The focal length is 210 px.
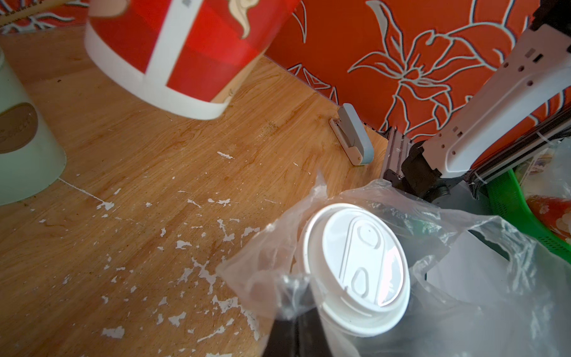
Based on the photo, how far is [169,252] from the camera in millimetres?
281

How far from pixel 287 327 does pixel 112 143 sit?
385mm

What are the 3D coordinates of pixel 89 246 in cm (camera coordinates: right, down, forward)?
(-22.5, 7.3, 25.9)

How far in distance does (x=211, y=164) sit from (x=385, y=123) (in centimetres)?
57.5

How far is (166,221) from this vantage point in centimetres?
29.9

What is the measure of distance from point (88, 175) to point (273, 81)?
0.44 metres

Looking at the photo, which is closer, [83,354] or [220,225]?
[83,354]

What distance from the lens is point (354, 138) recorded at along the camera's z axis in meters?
0.50

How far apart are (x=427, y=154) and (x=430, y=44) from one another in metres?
0.33

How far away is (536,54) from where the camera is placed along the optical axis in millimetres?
233

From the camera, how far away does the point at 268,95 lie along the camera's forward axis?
0.54 m

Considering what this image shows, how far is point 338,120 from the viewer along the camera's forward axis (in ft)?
1.82

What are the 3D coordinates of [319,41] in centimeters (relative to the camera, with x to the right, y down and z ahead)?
(10.5, -39.3, 63.0)

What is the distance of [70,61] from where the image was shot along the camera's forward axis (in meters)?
0.39

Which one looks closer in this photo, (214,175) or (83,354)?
(83,354)

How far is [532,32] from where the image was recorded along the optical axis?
23.9cm

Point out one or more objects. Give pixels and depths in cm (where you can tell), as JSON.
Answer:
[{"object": "clear plastic carrier bag", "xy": [497, 298]}, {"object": "grey stapler", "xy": [353, 134], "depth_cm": 49.9}]

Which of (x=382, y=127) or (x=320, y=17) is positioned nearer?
(x=320, y=17)
